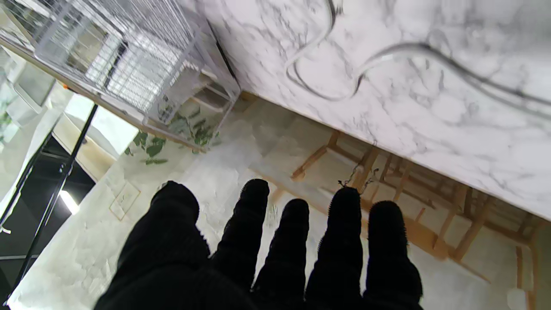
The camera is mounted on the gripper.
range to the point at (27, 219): 284 centimeters
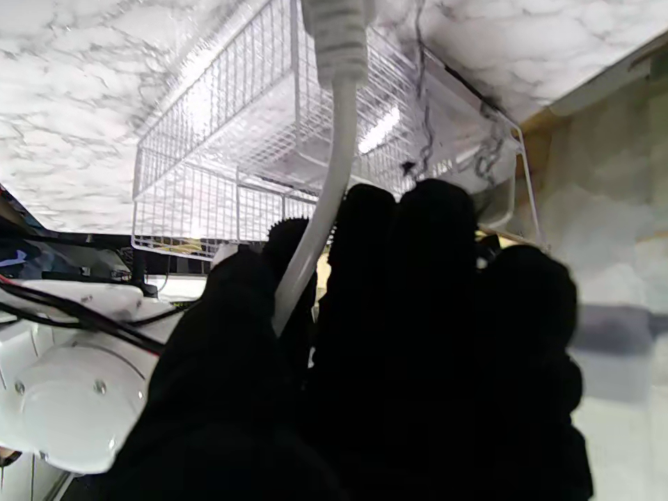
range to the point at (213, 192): 71 centimeters
